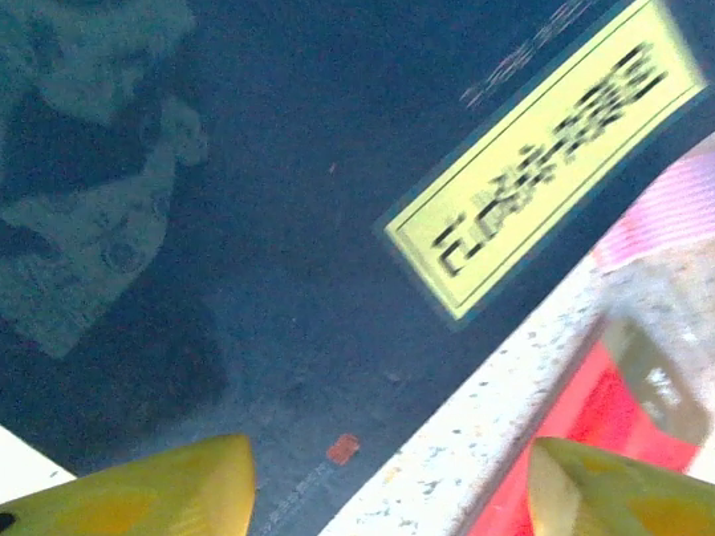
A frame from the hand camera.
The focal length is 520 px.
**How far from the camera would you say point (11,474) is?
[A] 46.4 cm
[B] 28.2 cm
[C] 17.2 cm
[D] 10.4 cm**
D

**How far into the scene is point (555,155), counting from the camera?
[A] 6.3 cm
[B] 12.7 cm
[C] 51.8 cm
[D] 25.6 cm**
B

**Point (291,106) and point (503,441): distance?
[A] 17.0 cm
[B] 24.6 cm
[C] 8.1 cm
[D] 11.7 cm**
D

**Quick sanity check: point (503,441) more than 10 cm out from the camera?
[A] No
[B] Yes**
B

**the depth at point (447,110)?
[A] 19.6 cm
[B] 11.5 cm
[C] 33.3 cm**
B

